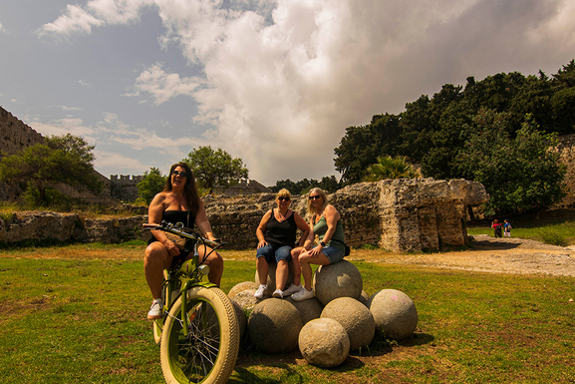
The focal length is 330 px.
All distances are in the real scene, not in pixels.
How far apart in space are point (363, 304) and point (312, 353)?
1044 millimetres

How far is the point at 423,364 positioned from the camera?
147 inches

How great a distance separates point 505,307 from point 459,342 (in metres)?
2.43

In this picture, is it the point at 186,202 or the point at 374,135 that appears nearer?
the point at 186,202

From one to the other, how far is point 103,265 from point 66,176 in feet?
62.7

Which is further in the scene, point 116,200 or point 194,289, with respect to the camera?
point 116,200

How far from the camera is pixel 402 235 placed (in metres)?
16.4

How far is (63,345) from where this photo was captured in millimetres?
3949

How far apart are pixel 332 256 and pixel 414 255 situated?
1198 centimetres

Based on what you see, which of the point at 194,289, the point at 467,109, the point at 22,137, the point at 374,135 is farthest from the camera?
the point at 374,135

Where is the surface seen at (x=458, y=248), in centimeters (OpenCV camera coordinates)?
(883, 297, 1729)

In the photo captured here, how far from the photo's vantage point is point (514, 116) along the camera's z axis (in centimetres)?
3835

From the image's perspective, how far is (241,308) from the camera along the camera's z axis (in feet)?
14.1

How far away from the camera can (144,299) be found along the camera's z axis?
21.4 ft

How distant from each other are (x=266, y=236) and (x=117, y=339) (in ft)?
8.02

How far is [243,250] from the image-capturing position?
18.0m

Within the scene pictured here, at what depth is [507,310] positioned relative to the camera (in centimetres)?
594

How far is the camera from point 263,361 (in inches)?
151

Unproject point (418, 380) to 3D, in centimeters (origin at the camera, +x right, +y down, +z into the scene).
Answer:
(133, 193, 335)

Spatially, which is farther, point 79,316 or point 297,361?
point 79,316

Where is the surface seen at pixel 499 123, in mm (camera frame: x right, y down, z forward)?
(21008, -6710, 33937)

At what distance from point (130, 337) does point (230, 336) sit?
243 cm

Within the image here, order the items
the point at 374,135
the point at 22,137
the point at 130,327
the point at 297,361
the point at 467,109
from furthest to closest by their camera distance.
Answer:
the point at 374,135, the point at 467,109, the point at 22,137, the point at 130,327, the point at 297,361
